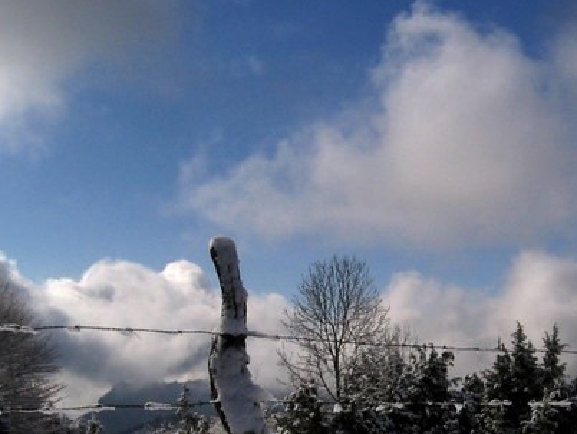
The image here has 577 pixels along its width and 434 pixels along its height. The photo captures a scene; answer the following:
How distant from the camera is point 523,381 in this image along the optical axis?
33332mm

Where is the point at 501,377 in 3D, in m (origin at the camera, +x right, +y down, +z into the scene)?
(10.39, 7.83, 33.58)

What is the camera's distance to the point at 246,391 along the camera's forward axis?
4966mm

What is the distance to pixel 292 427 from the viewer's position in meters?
29.8

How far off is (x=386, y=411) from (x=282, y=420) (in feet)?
15.7

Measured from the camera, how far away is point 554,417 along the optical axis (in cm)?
3019

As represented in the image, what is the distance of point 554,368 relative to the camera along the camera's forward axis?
3354 cm

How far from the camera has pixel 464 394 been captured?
33893 mm

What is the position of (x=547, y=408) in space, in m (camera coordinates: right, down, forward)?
(11.59, 8.60, 30.37)

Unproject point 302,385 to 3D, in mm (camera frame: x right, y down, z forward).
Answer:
(599, 7419, 31184)

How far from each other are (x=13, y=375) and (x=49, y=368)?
1.81 meters

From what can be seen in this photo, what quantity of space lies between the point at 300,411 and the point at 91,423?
19422 mm

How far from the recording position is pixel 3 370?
1351 inches

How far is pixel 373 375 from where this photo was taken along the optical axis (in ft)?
112

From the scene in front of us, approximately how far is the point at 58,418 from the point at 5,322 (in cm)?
730

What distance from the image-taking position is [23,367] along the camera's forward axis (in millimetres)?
35627
